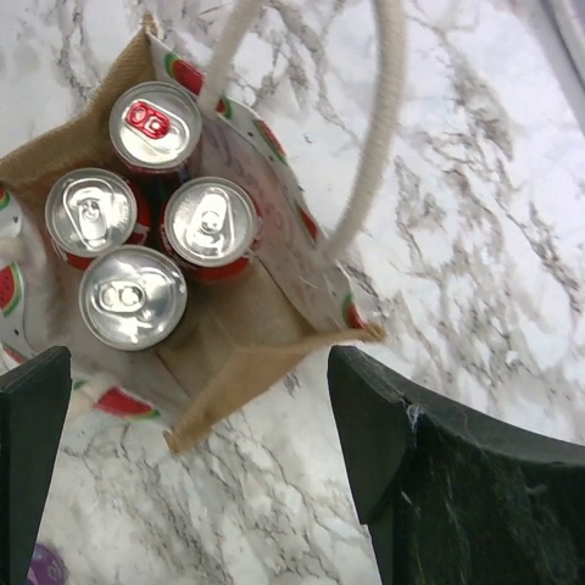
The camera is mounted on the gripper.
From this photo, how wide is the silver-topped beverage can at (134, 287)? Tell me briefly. About 5.5 centimeters.
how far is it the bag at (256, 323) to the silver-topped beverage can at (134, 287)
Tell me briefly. Just about 16.4 centimeters.
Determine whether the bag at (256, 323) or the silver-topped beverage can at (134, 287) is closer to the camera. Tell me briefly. It's the silver-topped beverage can.
